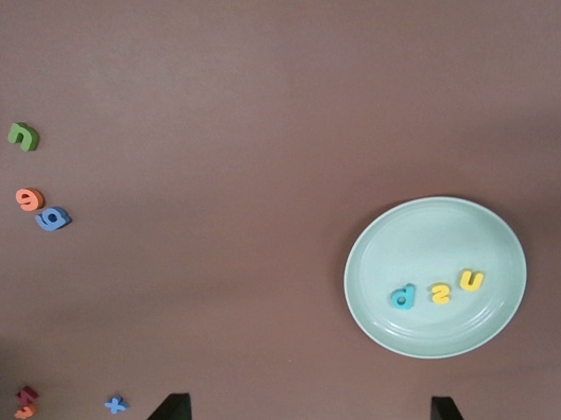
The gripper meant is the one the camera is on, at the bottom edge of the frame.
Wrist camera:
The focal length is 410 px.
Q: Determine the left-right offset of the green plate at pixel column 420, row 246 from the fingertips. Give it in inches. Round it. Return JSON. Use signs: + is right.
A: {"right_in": 4}
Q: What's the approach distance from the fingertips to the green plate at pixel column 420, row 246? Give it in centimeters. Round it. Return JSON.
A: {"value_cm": 30}
